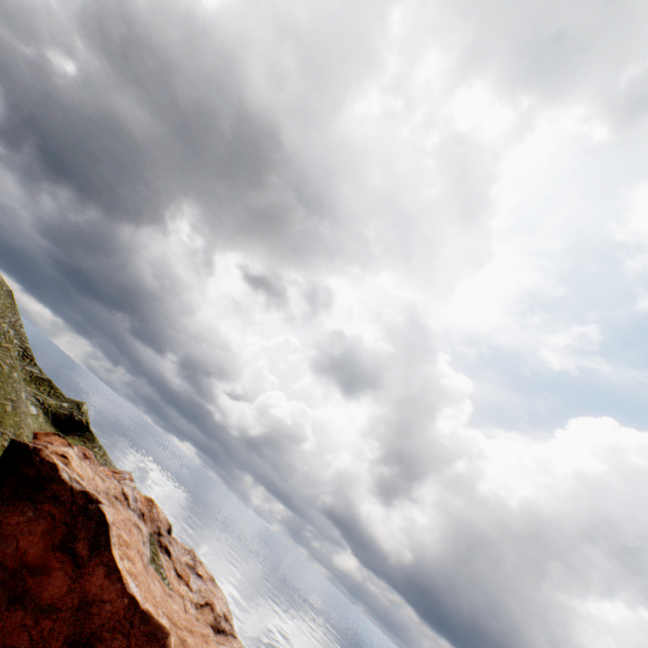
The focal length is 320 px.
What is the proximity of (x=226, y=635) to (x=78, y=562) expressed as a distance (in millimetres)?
27567

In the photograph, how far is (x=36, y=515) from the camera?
25.6 meters

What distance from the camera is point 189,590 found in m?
41.2

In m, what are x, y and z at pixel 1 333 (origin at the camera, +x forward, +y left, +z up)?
(49.94, 49.70, -1.48)

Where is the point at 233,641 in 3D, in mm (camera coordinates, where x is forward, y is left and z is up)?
(42094, 11773, -41239)

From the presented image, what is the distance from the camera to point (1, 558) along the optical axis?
23531 millimetres

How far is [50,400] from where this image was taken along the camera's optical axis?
144 feet

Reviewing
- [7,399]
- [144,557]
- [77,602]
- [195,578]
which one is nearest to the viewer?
[77,602]

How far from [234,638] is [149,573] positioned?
60.0 feet

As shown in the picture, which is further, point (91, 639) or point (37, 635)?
point (91, 639)

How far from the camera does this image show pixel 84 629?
77.5ft

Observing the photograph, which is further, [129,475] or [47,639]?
[129,475]

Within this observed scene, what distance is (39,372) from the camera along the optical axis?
169 feet

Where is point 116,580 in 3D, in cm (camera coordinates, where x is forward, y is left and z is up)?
(2531, 1618, -2005)

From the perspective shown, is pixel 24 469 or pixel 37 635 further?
pixel 24 469

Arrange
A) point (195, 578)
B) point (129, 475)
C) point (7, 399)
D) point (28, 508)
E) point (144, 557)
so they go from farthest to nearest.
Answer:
point (195, 578), point (129, 475), point (144, 557), point (7, 399), point (28, 508)

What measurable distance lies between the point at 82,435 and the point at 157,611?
91.7 ft

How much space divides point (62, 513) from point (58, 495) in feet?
5.01

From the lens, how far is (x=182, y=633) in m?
31.3

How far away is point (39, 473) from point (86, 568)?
28.5 feet

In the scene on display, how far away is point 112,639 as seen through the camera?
80.9ft

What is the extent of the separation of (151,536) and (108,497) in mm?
10337

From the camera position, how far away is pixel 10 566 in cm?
2353
